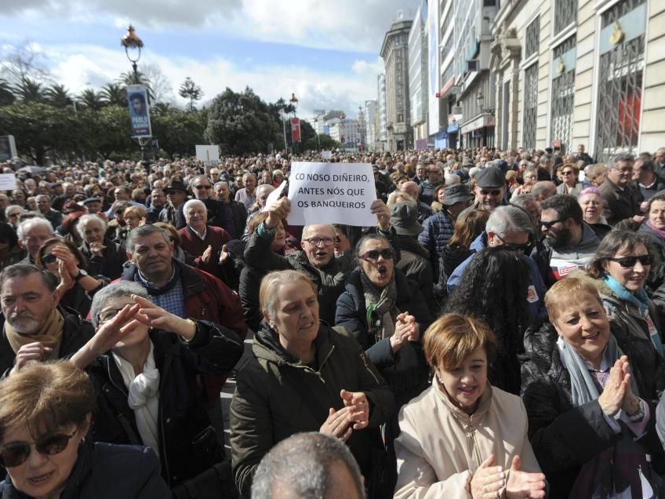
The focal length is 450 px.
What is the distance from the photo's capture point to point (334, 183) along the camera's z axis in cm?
388

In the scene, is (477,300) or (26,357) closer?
(26,357)

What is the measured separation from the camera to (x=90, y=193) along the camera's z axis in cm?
944

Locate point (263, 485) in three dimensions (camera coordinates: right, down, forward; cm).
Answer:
(-20, 66, 126)

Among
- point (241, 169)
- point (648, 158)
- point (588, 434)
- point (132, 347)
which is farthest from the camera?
point (241, 169)

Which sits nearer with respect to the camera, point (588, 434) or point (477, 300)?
point (588, 434)

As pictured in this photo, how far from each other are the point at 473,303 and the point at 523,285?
33 centimetres

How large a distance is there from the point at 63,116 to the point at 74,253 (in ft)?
115

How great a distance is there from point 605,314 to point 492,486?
40.9 inches

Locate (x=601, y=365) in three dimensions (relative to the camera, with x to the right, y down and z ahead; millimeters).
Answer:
(1269, 546, 2110)

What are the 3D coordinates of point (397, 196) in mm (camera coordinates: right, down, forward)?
(783, -641, 5423)

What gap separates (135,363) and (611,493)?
2329mm

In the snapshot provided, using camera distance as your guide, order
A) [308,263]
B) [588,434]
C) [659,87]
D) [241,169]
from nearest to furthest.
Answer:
[588,434], [308,263], [659,87], [241,169]

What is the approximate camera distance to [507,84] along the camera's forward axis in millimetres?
27187

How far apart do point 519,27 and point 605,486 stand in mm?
27267

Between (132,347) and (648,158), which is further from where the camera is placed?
(648,158)

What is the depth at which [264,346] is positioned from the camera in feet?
7.26

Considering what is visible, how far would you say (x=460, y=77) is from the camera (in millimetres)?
48751

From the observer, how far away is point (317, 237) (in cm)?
351

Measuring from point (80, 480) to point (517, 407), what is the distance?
1779 millimetres

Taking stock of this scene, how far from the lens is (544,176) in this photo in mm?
8200

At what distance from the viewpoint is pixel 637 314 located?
8.06 ft

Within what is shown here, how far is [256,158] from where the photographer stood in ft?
75.7
